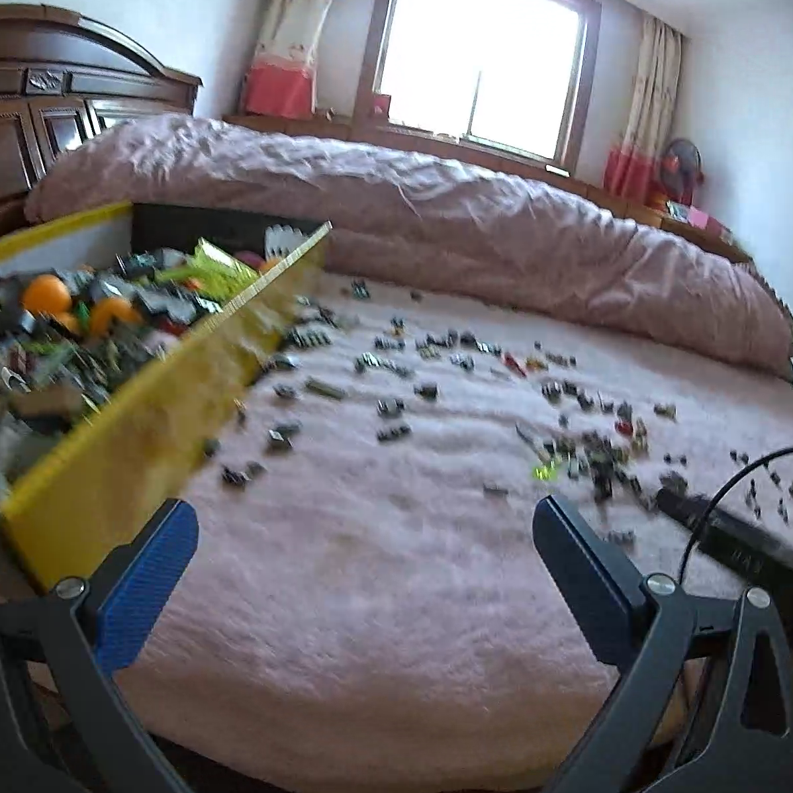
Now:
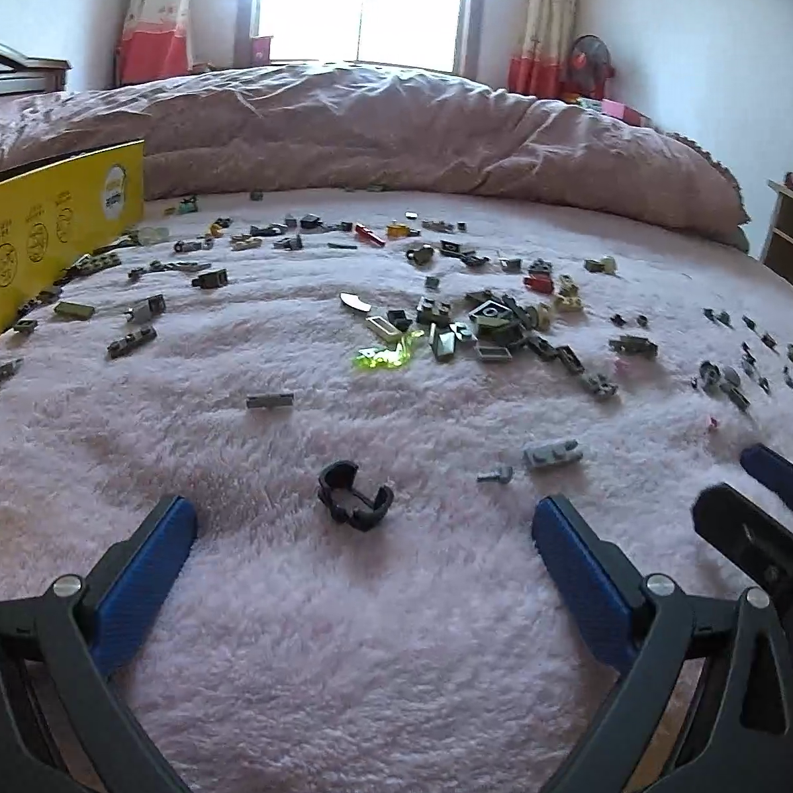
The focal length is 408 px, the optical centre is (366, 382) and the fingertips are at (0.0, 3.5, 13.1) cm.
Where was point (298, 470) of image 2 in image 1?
[515, 525]
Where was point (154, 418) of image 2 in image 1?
[430, 488]
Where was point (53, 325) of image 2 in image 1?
[311, 397]
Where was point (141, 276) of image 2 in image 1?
[365, 368]
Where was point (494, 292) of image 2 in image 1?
[598, 434]
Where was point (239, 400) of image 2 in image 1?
[476, 485]
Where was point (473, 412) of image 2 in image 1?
[587, 508]
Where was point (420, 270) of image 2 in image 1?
[554, 407]
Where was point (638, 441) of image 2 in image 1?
[663, 536]
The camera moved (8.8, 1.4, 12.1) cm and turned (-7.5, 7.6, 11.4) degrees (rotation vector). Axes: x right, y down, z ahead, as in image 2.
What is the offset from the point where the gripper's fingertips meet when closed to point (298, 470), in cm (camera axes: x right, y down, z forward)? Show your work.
Match in image 1: (515, 525)
Lens distortion: too large to triangulate
Depth ≈ 11.5 cm
Right of the camera = (x − centre x) × depth / focal length = (298 − 366) × 11.5 / 408 = -1.9 cm
Down from the camera = (y − centre y) × depth / focal length = (470 − 382) × 11.5 / 408 = 2.5 cm
From the fingertips = (right, down, depth) − fingertips = (-1.9, 2.5, 11.5) − (0.0, 3.5, 13.1) = (-1.9, -1.0, -1.6) cm
Between the fingers? maybe
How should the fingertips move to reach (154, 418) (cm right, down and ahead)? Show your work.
Match in image 1: (430, 488)
Lens distortion: too large to triangulate
Depth ≈ 12.5 cm
Right of the camera ≈ -7.2 cm
Down from the camera ≈ 1.2 cm
From the fingertips = (right, down, depth) − fingertips = (-7.2, 1.2, 12.5) − (0.0, 3.5, 13.1) = (-7.2, -2.3, -0.6) cm
Between the fingers? no
